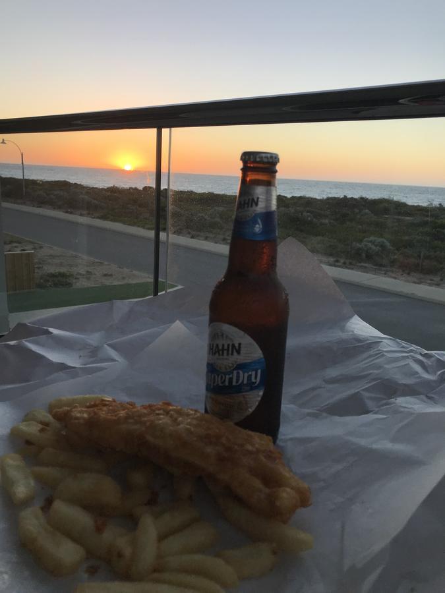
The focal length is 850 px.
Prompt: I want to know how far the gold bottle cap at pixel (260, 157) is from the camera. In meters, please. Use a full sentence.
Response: In camera coordinates, the gold bottle cap at pixel (260, 157) has a depth of 0.625 m.

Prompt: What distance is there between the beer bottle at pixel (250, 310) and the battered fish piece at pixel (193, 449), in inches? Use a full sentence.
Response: The Euclidean distance from the beer bottle at pixel (250, 310) to the battered fish piece at pixel (193, 449) measures 5.2 in.

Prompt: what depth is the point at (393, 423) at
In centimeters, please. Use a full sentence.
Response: The distance from the camera to the point at (393, 423) is 67.5 cm.

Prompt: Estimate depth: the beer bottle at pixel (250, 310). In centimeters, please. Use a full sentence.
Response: In this image, the depth of the beer bottle at pixel (250, 310) is roughly 66.2 cm.

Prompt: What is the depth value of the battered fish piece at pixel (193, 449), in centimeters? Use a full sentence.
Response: Relative to the camera, the battered fish piece at pixel (193, 449) sits at a depth of 57.8 cm.

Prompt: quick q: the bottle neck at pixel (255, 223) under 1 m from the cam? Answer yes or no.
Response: Yes.

